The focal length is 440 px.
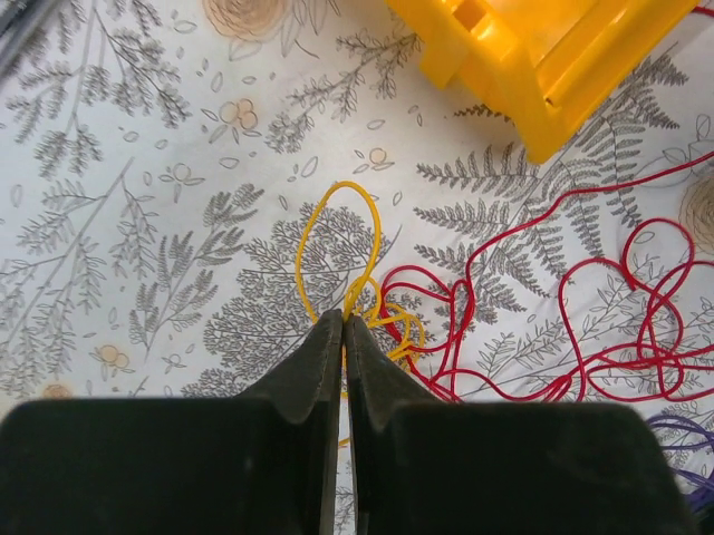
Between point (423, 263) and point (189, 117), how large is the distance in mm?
131

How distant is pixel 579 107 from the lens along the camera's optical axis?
15.8 cm

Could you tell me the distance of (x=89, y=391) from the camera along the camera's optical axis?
0.239 metres

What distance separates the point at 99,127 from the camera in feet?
0.684

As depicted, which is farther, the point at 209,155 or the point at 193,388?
the point at 193,388

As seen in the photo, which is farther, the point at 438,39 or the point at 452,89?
the point at 452,89

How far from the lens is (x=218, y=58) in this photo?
19.8cm

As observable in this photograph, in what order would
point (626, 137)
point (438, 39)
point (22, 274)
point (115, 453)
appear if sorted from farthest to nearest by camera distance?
1. point (22, 274)
2. point (626, 137)
3. point (438, 39)
4. point (115, 453)

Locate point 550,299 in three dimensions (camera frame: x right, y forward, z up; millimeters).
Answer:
(98, 210, -13)

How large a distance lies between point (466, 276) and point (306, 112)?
0.108 metres

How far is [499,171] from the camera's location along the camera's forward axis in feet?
0.655

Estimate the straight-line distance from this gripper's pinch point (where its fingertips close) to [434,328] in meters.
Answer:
0.081

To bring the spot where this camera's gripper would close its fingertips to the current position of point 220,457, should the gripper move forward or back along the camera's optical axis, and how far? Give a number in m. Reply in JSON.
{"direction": "back", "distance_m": 0.115}

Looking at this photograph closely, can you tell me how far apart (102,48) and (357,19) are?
0.391 feet

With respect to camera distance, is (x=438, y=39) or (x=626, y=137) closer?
(x=438, y=39)

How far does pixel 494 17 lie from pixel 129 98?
16.8cm

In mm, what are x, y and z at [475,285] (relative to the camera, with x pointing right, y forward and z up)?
(62, 211, -7)

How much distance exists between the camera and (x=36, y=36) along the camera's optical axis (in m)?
0.202

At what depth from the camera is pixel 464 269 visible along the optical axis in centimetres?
21.0

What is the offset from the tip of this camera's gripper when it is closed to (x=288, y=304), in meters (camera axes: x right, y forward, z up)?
(-0.029, 0.071, 0.001)

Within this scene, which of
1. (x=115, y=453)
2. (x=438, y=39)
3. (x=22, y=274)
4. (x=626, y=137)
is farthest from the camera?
(x=22, y=274)

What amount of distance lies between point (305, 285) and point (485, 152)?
0.106 m

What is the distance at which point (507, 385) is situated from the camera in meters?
0.221

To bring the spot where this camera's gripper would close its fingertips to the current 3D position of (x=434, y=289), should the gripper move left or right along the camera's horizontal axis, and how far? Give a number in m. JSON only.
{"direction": "right", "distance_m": 0.043}

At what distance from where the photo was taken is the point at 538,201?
20.1 cm

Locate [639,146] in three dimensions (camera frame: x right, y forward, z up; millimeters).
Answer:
(130, 193, 56)

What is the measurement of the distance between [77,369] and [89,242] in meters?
0.072
